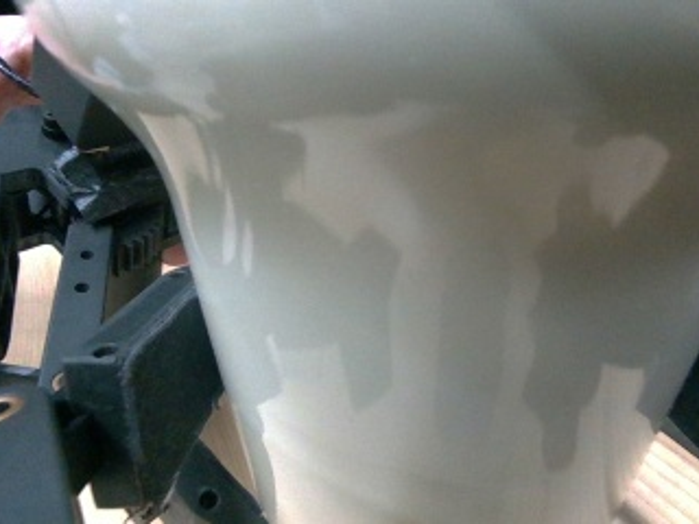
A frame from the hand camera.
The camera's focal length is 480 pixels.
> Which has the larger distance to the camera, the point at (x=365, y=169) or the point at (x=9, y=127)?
The point at (x=9, y=127)
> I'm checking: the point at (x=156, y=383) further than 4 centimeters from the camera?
Yep
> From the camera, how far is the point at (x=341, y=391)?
5.9 centimeters
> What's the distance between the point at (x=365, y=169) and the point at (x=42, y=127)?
12.9 centimeters
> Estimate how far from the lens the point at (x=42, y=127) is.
13.7 centimeters
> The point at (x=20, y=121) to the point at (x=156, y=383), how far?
11.5 centimeters
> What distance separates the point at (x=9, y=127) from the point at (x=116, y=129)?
3.3 centimeters
